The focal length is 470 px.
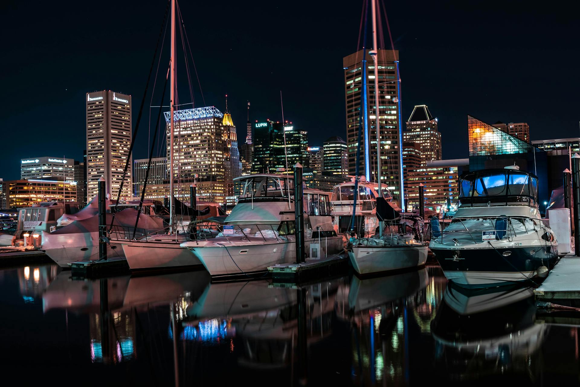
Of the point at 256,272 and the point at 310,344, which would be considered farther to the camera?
the point at 256,272

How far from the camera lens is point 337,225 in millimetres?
27016

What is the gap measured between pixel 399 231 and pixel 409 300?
45.8 feet

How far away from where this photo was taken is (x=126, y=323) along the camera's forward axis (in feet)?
42.8

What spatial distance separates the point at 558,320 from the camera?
1193 centimetres

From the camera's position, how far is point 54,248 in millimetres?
24922

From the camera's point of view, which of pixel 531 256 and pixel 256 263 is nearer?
pixel 531 256

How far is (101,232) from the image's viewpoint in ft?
79.4

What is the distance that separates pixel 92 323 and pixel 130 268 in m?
9.99

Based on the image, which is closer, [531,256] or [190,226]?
[531,256]

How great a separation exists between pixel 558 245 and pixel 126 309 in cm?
1897

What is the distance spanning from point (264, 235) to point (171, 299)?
606cm

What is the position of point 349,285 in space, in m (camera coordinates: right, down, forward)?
(2.42, 3.77, 18.98)

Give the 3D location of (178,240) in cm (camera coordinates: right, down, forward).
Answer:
(-569, 242, 2378)

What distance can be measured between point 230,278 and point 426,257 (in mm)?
10567

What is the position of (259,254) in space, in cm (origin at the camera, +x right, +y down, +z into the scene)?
(-135, 265, 2027)

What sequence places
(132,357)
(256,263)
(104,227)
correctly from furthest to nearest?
(104,227)
(256,263)
(132,357)

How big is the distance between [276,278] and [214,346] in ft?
29.7

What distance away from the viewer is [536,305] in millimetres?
13500

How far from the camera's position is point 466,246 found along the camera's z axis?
607 inches

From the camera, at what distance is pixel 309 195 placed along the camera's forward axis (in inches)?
955

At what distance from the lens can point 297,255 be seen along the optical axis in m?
20.7

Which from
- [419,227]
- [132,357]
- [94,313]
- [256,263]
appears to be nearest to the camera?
[132,357]
